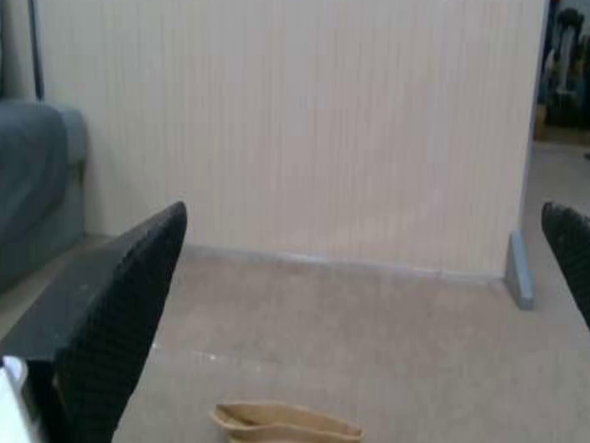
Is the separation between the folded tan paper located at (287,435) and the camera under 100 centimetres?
Yes.
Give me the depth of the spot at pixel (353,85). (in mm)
About 1022 millimetres.
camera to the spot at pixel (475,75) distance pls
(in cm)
About 96.5 centimetres.
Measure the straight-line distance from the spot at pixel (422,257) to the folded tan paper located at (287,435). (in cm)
About 66.1 centimetres.
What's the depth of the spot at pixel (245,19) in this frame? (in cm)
About 102.5 centimetres.
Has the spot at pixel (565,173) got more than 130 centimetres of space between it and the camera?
Yes.
